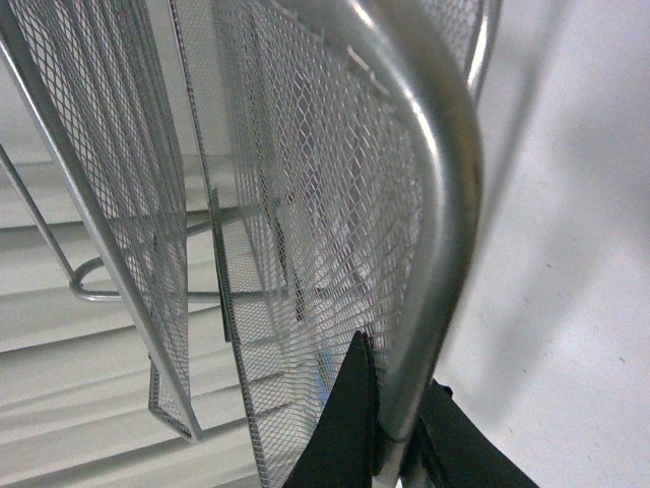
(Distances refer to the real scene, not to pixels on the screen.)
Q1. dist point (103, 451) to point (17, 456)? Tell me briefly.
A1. ~4.7 inches

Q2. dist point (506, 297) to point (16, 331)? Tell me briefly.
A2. ~21.6 inches

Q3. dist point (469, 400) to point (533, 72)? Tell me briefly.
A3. ~6.9 inches

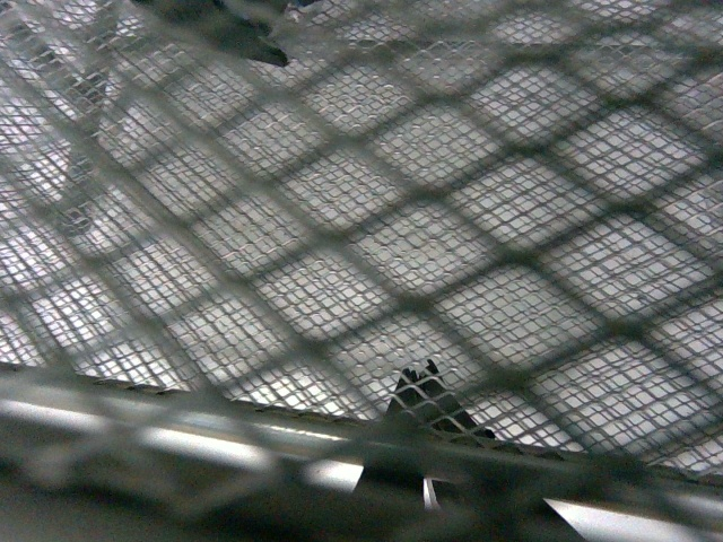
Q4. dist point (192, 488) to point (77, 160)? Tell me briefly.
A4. ~5.6 inches

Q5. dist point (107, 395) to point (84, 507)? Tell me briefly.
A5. ~1.0 inches

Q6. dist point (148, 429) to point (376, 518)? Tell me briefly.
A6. ~2.2 inches

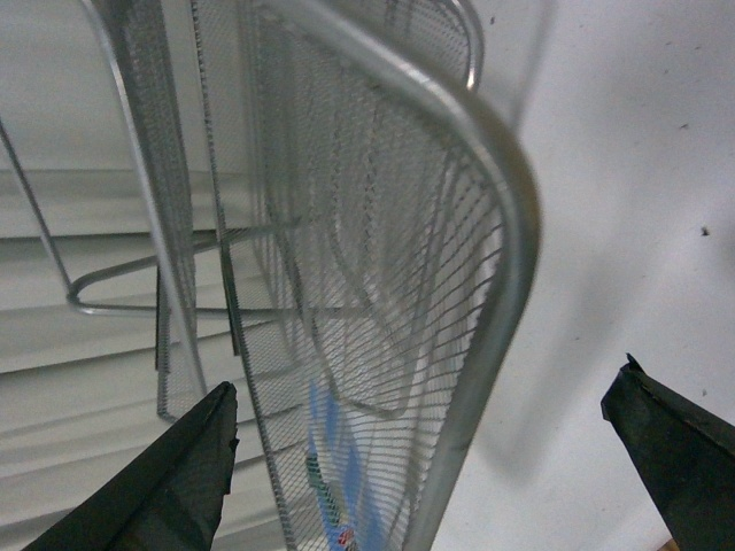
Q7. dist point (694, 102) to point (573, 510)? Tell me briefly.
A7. ~6.8 inches

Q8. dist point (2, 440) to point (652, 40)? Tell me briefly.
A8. ~30.2 inches

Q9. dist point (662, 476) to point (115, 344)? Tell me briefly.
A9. ~23.4 inches

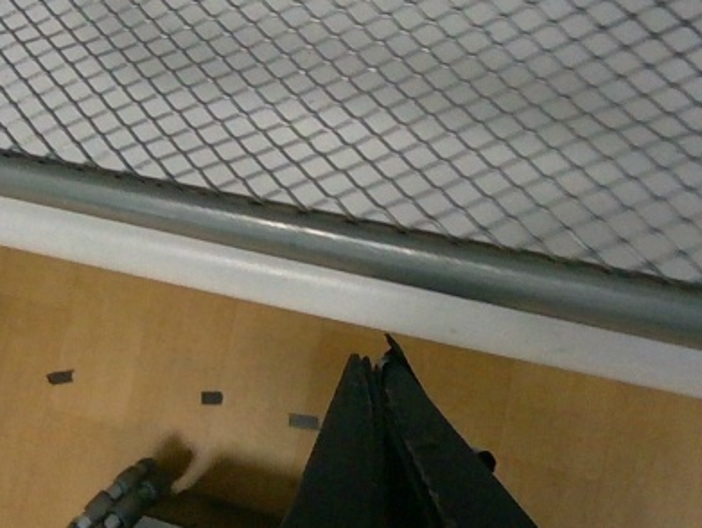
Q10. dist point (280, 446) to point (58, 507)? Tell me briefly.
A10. ~12.8 inches

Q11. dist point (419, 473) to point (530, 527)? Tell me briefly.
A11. ~0.5 inches

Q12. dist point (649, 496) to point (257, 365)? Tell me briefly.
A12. ~18.8 inches

